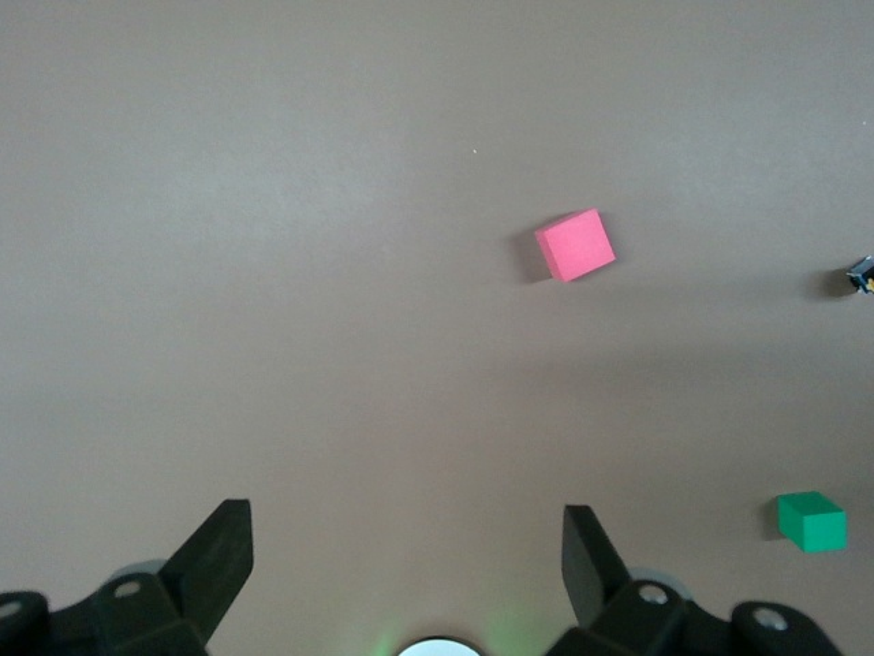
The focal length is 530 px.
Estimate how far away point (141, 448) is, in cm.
67.4
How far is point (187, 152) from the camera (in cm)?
60.2
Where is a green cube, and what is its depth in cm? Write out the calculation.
Pixel: (811, 520)
Edge pixels: (812, 492), (812, 551)
Size in the image = 551 − 492 = 59 px
Physical size ≈ 7.0 cm
Depth = focal length × physical size / size in the image = 530 × 7.0 / 59 = 62.9 cm
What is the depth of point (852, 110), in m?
0.580
